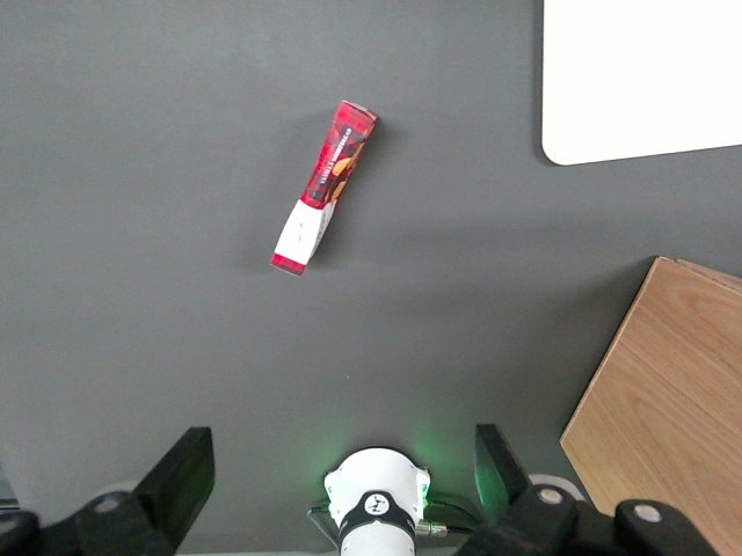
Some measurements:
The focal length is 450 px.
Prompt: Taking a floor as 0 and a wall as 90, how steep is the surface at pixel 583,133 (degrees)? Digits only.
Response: 1

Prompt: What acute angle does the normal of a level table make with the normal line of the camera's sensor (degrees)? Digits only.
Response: 21

